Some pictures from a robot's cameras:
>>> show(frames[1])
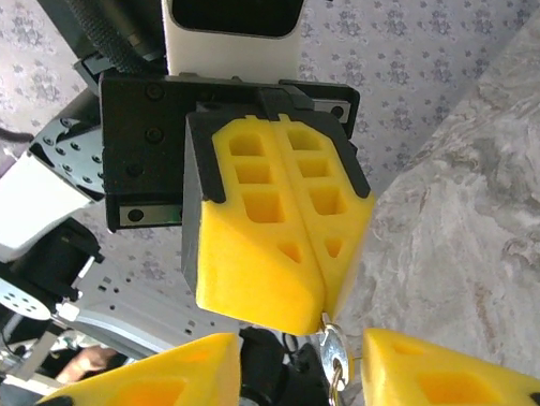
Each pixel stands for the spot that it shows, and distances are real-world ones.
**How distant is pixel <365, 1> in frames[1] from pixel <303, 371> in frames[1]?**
24.1in

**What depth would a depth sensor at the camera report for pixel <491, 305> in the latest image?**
16.7in

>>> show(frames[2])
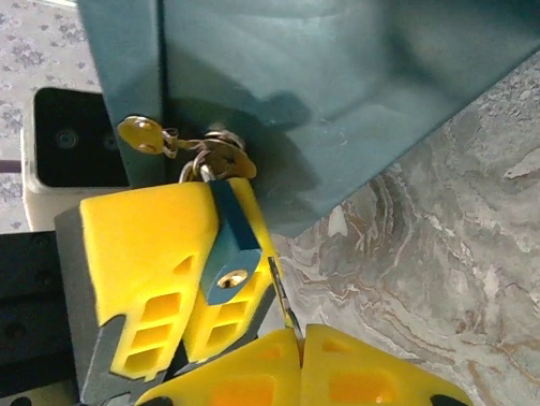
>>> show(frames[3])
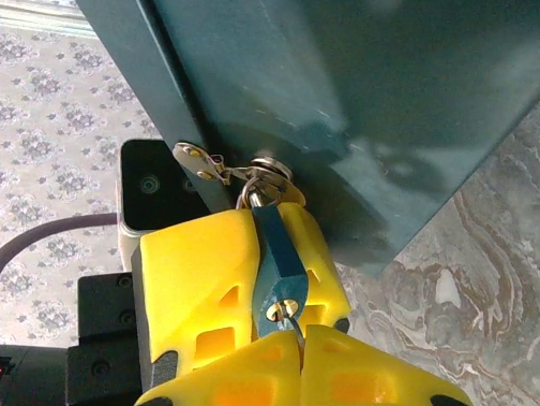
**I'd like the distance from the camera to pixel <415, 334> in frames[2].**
6.2in

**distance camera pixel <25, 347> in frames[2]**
5.6in

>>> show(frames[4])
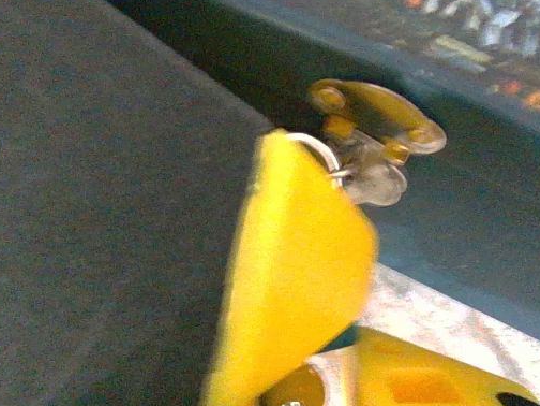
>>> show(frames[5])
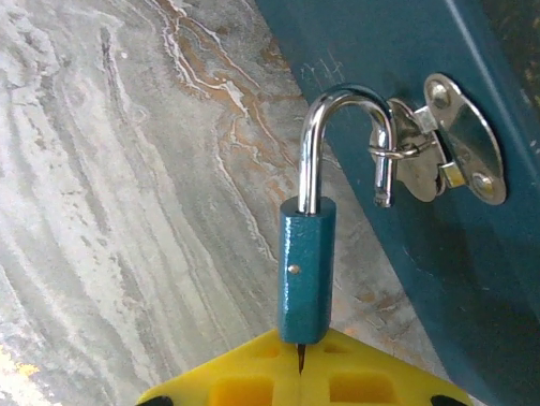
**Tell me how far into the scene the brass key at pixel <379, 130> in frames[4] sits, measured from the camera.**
2.8in

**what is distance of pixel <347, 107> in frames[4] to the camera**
2.8in

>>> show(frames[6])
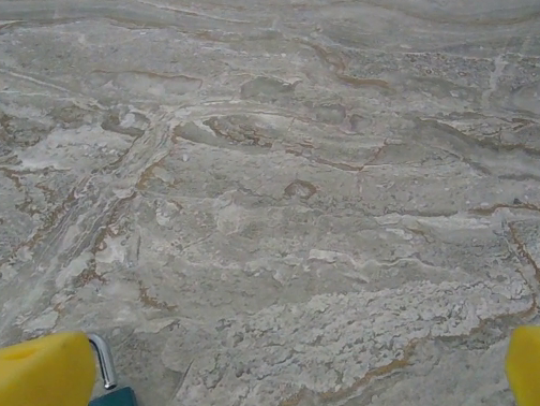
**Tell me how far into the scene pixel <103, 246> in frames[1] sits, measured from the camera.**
30.8in

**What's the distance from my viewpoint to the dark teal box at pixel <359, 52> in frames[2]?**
2.8in

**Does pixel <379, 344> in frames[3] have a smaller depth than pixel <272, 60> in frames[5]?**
no

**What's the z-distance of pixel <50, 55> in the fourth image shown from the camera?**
1.7in

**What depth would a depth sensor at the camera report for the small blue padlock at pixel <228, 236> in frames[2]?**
4.1in

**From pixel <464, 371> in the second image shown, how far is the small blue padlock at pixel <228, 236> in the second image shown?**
3.6in

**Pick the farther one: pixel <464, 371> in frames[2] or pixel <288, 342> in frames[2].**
pixel <464, 371> in frames[2]

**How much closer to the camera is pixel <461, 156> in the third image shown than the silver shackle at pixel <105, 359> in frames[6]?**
2.9in

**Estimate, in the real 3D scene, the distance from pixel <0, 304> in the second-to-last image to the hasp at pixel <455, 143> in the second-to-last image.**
4.5in

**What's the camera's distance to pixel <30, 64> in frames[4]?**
1.7in

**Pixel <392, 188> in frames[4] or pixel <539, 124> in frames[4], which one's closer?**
pixel <539, 124> in frames[4]

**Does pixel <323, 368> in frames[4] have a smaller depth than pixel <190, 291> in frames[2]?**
no

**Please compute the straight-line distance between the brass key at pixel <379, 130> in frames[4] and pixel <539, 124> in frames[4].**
1.0in

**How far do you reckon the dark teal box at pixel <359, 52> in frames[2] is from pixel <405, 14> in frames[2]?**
0.5in

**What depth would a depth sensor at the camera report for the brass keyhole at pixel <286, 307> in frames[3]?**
3.9in

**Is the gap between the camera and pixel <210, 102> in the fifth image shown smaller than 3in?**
no

